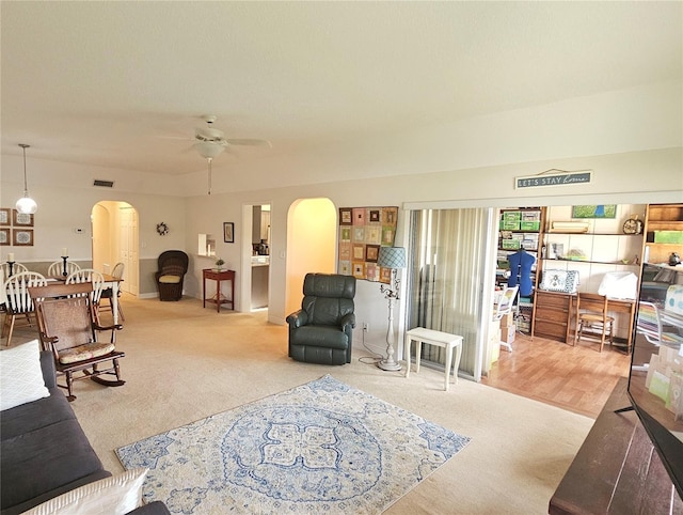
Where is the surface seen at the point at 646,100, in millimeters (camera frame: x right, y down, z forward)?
(2313, -1187, 2889)

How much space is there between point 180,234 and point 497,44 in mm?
7872

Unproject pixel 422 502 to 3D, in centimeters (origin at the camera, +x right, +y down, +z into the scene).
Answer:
(49, 148, 230)

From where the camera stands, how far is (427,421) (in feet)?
10.7

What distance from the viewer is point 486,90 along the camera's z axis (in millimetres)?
3055

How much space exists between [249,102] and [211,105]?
38 centimetres

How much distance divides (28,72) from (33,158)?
4696 millimetres

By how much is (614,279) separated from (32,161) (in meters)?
9.56

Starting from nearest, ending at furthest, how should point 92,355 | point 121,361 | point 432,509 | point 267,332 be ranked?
point 432,509 < point 92,355 < point 121,361 < point 267,332

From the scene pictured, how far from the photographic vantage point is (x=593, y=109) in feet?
10.3

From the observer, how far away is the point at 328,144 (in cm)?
508

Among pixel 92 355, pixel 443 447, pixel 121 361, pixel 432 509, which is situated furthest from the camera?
pixel 121 361

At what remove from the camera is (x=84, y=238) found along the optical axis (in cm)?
737

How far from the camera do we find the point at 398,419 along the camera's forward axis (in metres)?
3.27

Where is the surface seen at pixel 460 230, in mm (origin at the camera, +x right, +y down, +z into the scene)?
(1332, -305, 4258)

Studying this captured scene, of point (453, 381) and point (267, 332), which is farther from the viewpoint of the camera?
point (267, 332)

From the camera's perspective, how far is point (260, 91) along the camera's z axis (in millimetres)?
3156

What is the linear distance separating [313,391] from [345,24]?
312 cm

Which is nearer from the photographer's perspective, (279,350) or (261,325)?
(279,350)

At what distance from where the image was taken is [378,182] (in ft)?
15.9

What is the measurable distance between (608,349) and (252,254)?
606cm

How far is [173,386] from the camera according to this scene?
3.81 meters
